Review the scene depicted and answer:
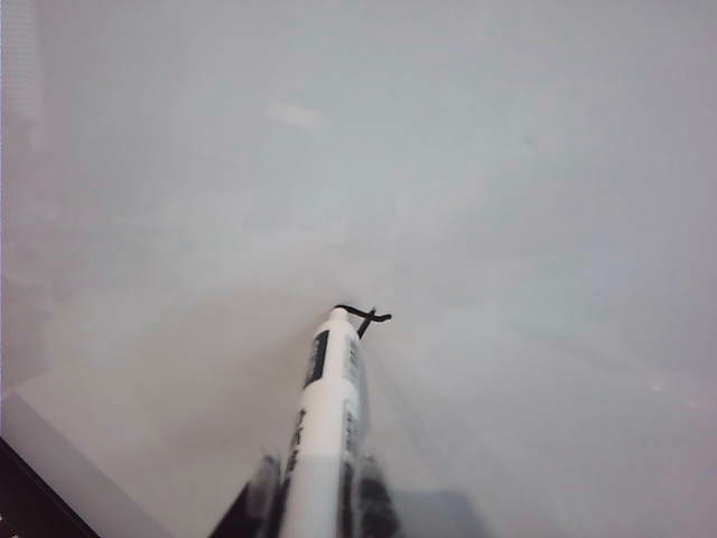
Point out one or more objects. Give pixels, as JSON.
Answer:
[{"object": "short black hook", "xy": [369, 316]}, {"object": "pen", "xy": [332, 415]}]

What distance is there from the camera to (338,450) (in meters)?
0.104
